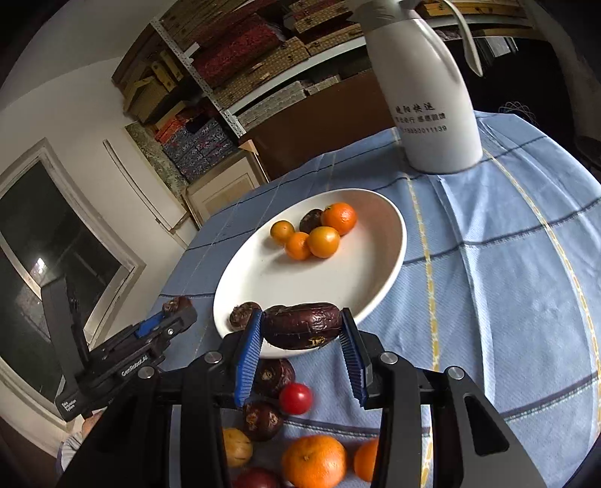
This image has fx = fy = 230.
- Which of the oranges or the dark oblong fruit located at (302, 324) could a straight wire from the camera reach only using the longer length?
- the oranges
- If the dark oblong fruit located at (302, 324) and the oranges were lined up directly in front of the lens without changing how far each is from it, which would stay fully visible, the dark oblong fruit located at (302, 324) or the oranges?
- the dark oblong fruit
